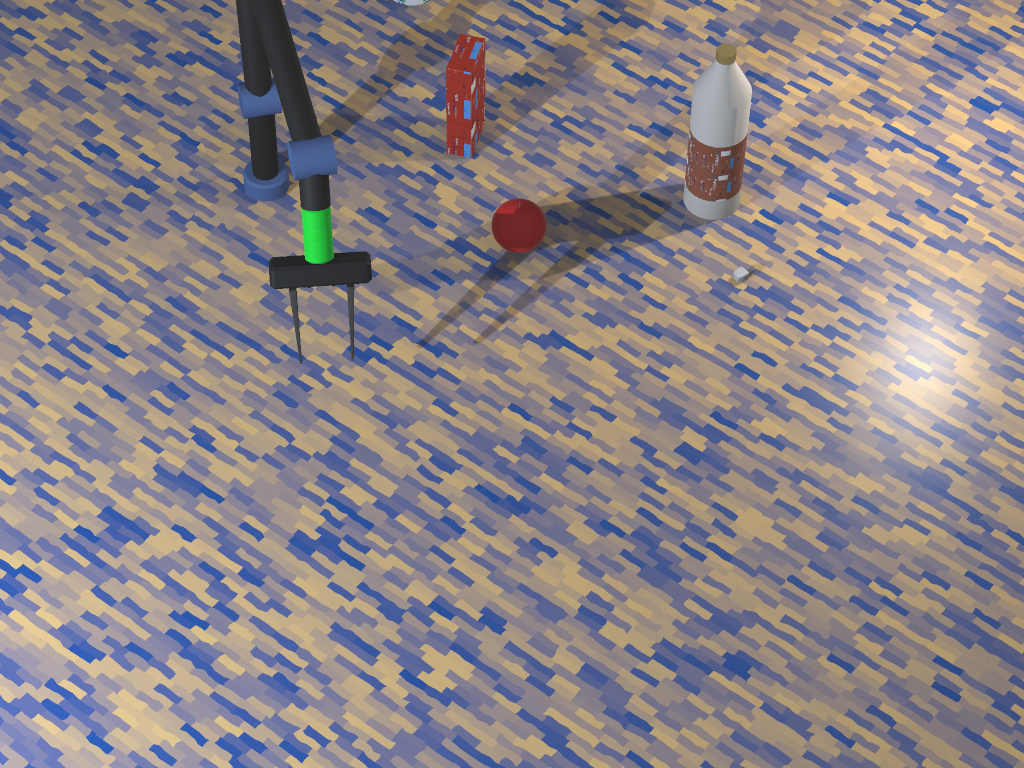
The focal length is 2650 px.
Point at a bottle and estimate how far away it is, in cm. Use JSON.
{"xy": [717, 137], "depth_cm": 396.8}
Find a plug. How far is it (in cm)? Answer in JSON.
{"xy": [743, 273], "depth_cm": 400.8}
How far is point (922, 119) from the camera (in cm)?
425.3
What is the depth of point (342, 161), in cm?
417.3
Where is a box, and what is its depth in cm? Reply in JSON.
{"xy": [465, 95], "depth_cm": 408.2}
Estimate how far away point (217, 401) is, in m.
3.847
